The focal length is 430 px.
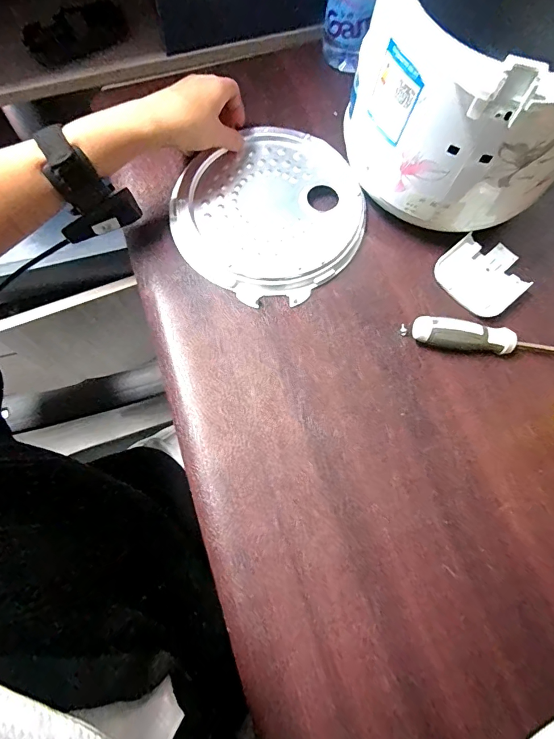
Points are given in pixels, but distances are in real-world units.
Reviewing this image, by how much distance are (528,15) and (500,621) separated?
1.654ft

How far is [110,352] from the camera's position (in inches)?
27.43

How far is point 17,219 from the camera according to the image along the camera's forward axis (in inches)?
13.36

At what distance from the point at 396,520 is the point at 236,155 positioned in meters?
0.391

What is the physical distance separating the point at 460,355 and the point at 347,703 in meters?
0.293

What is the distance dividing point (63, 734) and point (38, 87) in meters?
0.594

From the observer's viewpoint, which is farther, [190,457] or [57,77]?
[57,77]

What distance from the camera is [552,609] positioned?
0.336 m

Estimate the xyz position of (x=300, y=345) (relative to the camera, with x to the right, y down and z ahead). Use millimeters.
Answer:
(22, -23, 400)

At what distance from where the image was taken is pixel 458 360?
0.405 m

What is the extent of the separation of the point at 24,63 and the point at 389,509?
2.075 ft

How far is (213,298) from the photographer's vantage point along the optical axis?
1.346ft

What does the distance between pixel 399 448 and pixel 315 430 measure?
7.4cm

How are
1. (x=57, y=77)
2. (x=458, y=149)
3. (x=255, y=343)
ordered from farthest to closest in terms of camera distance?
(x=57, y=77) > (x=255, y=343) > (x=458, y=149)

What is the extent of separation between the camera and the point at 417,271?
42.9 centimetres

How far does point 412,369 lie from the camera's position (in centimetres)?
39.9

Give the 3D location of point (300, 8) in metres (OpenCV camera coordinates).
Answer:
(0.029, -0.434, 0.492)

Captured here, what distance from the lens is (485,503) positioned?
368 millimetres

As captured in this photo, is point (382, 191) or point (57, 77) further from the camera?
point (57, 77)

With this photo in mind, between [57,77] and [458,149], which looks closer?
[458,149]

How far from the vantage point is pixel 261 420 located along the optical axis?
37.7 centimetres

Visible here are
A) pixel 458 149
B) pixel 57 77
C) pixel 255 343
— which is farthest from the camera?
pixel 57 77

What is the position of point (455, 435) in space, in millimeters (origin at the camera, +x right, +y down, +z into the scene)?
(156, 57, 383)
